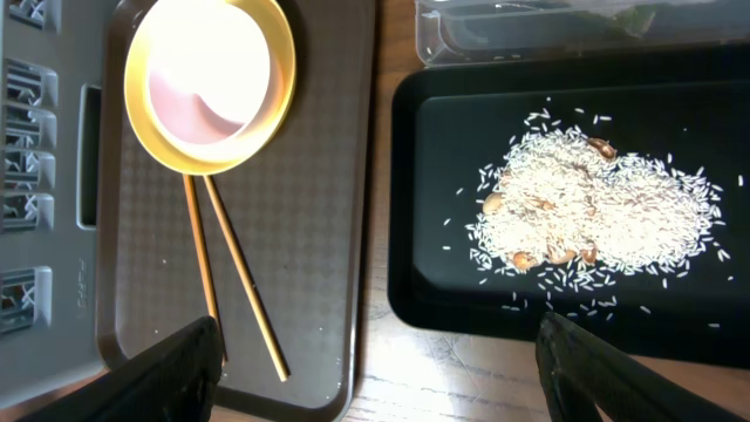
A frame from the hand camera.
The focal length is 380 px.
the black tray at (673, 95) left-right offset: 20.3 cm right.
the black tray at (673, 95) range from camera: 25.5 cm.
the black tray at (673, 95) vertical misalignment, end effector frame: 3.5 cm up.
